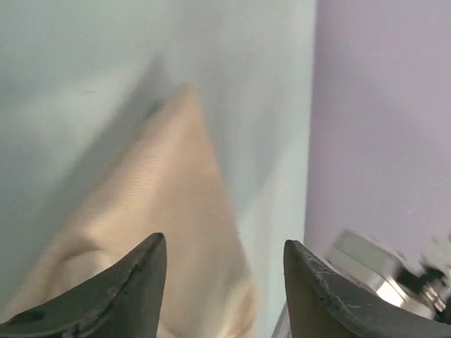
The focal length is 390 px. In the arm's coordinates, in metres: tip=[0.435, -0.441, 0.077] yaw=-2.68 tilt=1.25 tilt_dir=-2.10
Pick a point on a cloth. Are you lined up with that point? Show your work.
Cloth: pixel (159, 193)
Where the gripper would land, going straight down: (116, 227)
Offset right in the image ≈ 0.032 m
Offset up in the image ≈ 0.005 m
Image right, in the arm's axes = (cos(yaw), sin(yaw)) = (cos(-2.68), sin(-2.68)) = (-0.895, -0.445)
Image up, in the arm's axes = (-sin(yaw), cos(yaw)) = (0.445, -0.895)
Move = offset right × image right + offset up × image up = 0.032 × (-0.895, -0.445) + 0.005 × (0.445, -0.895) = (-0.026, -0.019) m
Target = tip + move = (0.435, -0.441) + (-0.026, -0.019) = (0.409, -0.460) m
Length of the move = √((-0.026)² + (-0.019)²) = 0.032 m
Lined up (within 0.02 m)? 0.032 ≥ 0.02, so no
